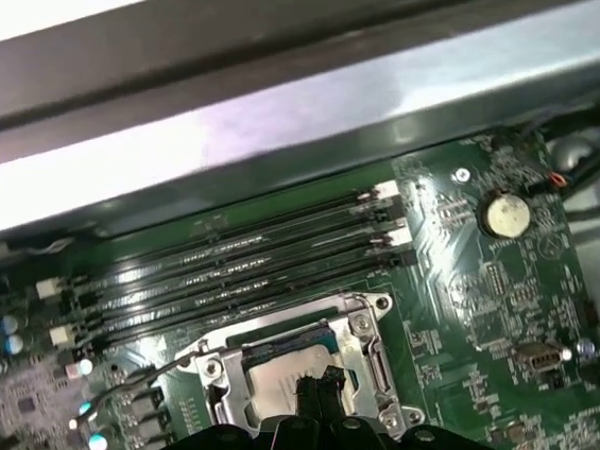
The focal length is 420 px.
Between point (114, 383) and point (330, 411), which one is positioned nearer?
point (330, 411)

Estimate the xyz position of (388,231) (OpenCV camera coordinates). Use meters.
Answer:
(0.038, 0.003, 0.182)

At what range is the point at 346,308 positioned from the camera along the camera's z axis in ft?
0.633

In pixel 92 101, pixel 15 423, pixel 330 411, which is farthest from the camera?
pixel 15 423

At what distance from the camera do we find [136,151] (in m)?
0.042

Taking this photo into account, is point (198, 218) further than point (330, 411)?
Yes

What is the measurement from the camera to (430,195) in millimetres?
198

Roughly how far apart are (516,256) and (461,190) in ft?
0.135

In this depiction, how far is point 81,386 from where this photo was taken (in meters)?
0.189

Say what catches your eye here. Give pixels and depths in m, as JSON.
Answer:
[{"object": "cpu", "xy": [272, 377], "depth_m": 0.185}]

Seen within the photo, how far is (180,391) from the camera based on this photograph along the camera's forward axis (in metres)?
0.191

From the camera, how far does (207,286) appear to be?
191 mm

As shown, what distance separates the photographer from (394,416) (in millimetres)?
190

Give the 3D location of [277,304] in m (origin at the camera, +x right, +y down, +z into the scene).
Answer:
(-0.010, 0.036, 0.192)

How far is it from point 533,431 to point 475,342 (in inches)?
2.03

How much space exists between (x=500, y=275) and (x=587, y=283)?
5.5 cm

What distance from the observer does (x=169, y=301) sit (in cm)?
19.0

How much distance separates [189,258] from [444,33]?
164mm
